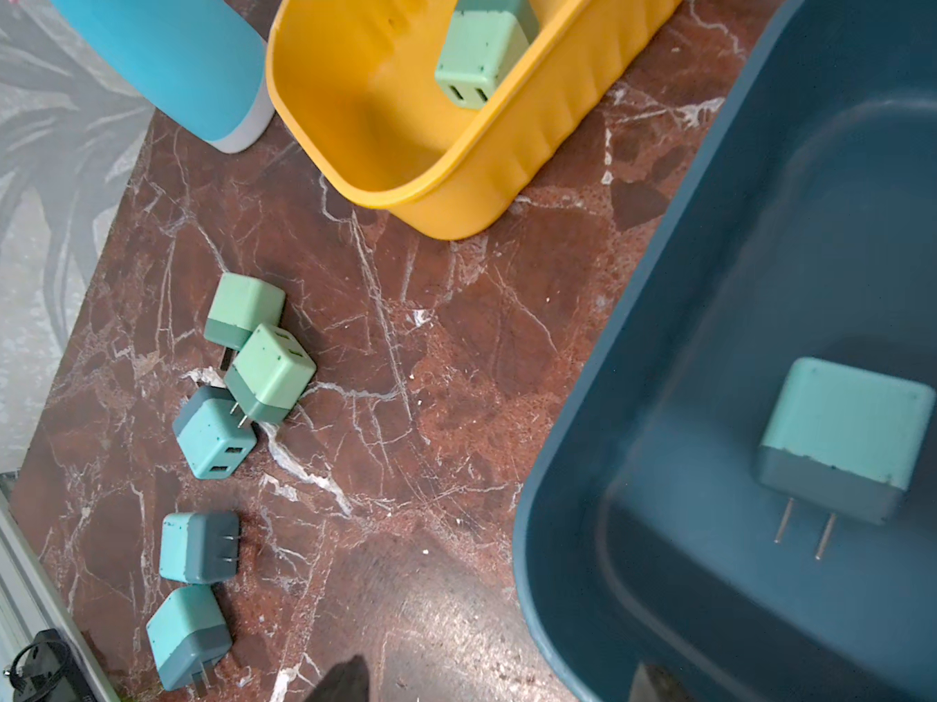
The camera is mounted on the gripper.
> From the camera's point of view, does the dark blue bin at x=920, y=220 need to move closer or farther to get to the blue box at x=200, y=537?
Farther.
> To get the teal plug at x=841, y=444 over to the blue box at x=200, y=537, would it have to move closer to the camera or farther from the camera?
Farther.
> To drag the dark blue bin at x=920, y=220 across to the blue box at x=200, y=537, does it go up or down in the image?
Down.
